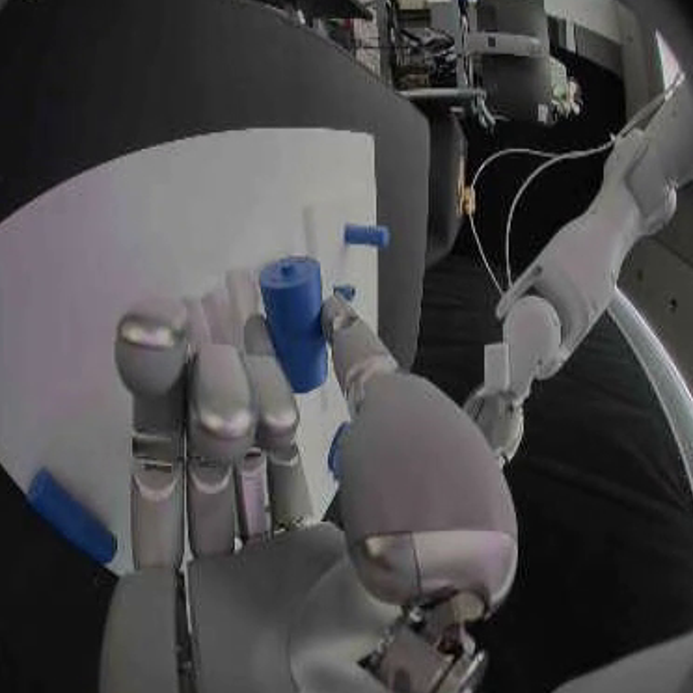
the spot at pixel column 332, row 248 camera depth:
233 millimetres.
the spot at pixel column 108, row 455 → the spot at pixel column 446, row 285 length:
2374 millimetres.
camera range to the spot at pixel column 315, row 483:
288 millimetres.
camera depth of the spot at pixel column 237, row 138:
129 millimetres.
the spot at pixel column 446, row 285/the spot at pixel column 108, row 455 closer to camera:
The spot at pixel column 108, row 455.
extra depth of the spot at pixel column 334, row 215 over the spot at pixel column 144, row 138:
146 millimetres.
